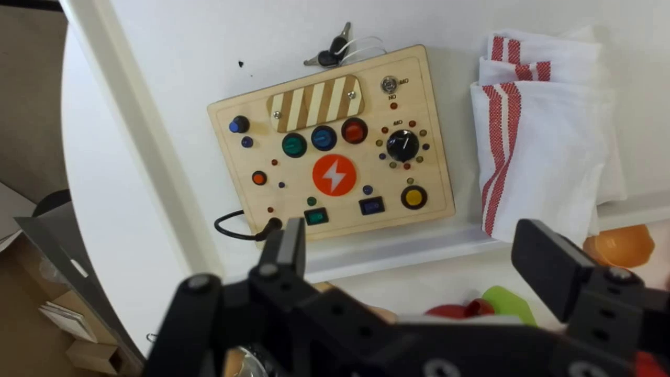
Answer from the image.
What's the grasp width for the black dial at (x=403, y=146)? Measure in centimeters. 3
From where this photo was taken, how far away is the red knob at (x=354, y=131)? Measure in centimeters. 32
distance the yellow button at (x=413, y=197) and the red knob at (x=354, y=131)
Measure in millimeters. 79
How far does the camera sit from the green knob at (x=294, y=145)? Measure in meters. 0.33
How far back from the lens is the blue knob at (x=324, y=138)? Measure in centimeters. 33
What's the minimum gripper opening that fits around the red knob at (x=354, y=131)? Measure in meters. 0.02
